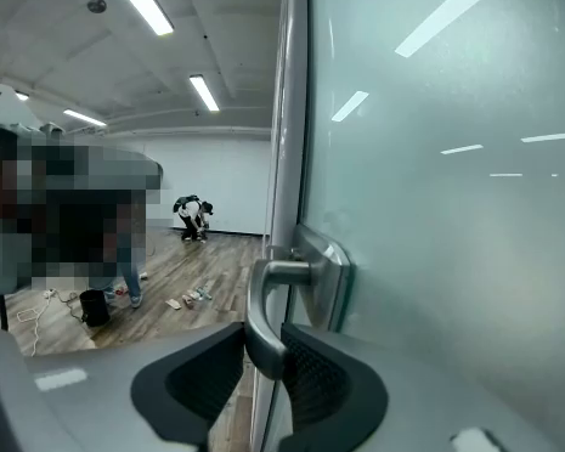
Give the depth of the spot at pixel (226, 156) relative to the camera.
Depth: 12.1ft.
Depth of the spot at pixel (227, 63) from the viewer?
The depth is 8.3ft.
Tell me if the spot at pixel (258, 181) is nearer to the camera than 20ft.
yes
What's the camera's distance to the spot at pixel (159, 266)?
That's 6.7ft.
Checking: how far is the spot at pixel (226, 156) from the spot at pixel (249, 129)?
I get 2.5ft.
